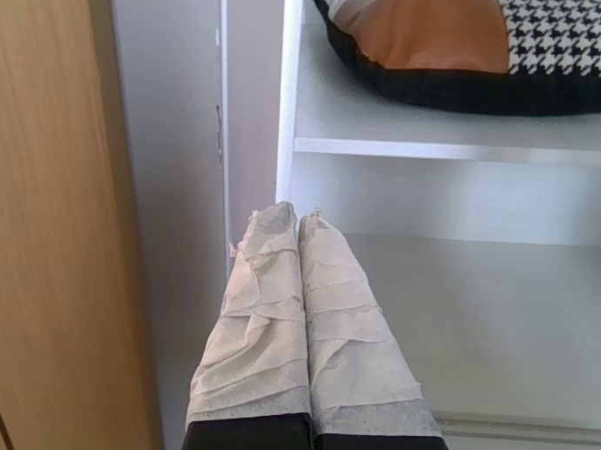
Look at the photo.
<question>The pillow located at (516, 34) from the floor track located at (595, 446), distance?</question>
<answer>roughly 623 mm</answer>
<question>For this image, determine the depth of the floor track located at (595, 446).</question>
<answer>roughly 895 mm</answer>
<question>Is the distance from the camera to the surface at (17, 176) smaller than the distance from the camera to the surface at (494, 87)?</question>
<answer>yes</answer>
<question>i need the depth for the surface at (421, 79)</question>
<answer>roughly 661 mm</answer>
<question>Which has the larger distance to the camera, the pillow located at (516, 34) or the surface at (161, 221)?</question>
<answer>the pillow located at (516, 34)</answer>
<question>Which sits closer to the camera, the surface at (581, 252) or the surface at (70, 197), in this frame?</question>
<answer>the surface at (70, 197)</answer>
